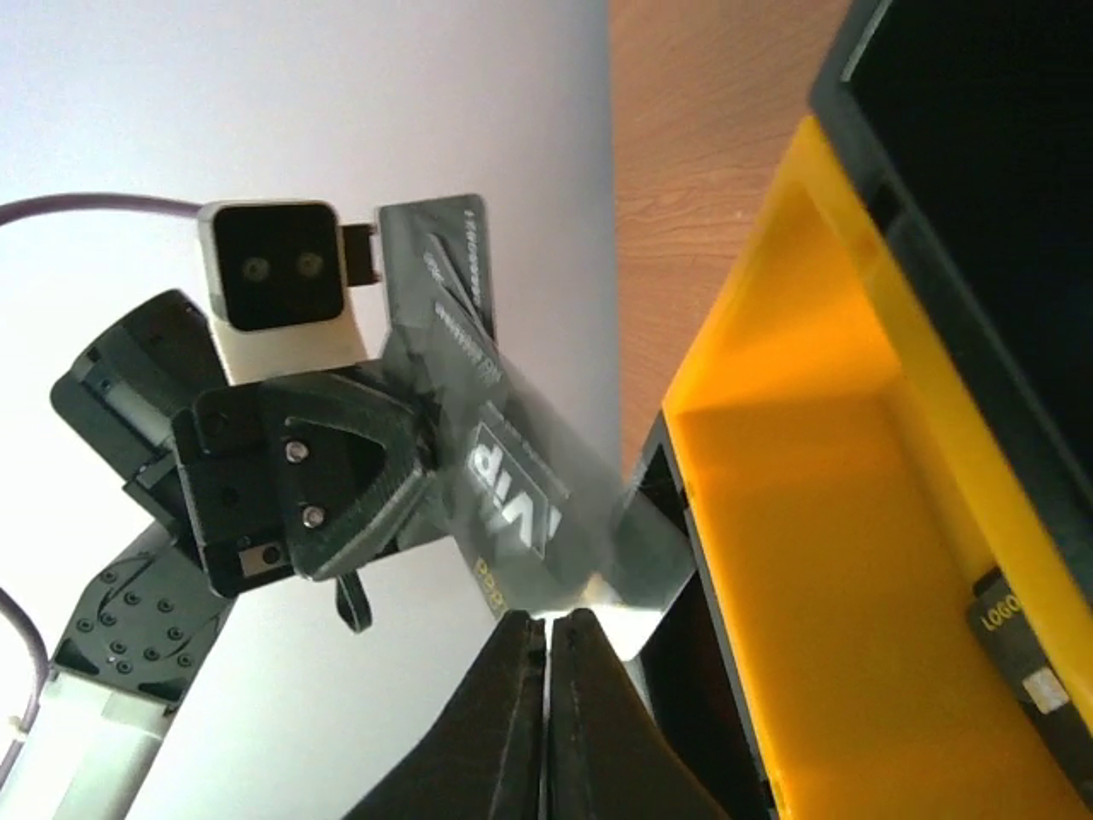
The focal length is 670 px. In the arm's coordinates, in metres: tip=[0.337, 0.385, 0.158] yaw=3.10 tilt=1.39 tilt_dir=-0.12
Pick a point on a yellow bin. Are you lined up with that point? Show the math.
Yellow bin: pixel (803, 515)
Going straight down, the gripper lands at: (959, 579)
Gap right in the picture ≈ -0.089 m
Gap up in the picture ≈ -0.047 m (as if seen from straight overhead; perspective puts the point's pixel above the landing spot)
Picture right, in the arm's axes = (cos(yaw), sin(yaw)) = (cos(3.10), sin(3.10)) = (-0.999, 0.042)
Picture up, in the arm's axes = (-sin(yaw), cos(yaw)) = (-0.042, -0.999)
Move = gap right * picture right + gap up * picture up = -0.089 * (-0.999, 0.042) + (-0.047) * (-0.042, -0.999) = (0.091, 0.043) m
Target = tip + move = (0.337, 0.385) + (0.091, 0.043) = (0.428, 0.428) m
Distance to move = sqrt(0.091^2 + 0.043^2) = 0.101 m
Lined up (within 0.02 m)? 0.101 >= 0.02, so no
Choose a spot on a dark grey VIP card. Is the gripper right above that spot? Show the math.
Dark grey VIP card: pixel (514, 480)
Going straight down, the gripper lands at: (959, 579)
Gap right in the picture ≈ -0.053 m
Gap up in the picture ≈ -0.004 m
Picture right, in the arm's axes = (cos(yaw), sin(yaw)) = (cos(3.10), sin(3.10)) = (-0.999, 0.042)
Picture up, in the arm's axes = (-sin(yaw), cos(yaw)) = (-0.042, -0.999)
Move = gap right * picture right + gap up * picture up = -0.053 * (-0.999, 0.042) + (-0.004) * (-0.042, -0.999) = (0.053, 0.002) m
Target = tip + move = (0.337, 0.385) + (0.053, 0.002) = (0.390, 0.387) m
Distance to move = sqrt(0.053^2 + 0.002^2) = 0.053 m
Lined up (within 0.02 m)? 0.053 >= 0.02, so no
